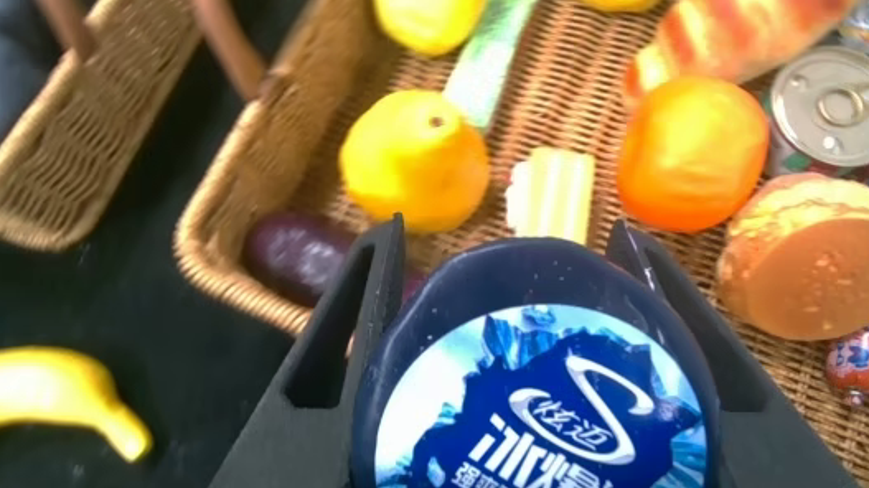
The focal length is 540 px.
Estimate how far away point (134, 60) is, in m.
0.29
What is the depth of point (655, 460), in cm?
6.4
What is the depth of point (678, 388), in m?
0.06
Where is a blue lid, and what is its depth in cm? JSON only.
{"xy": [536, 408], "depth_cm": 6.3}
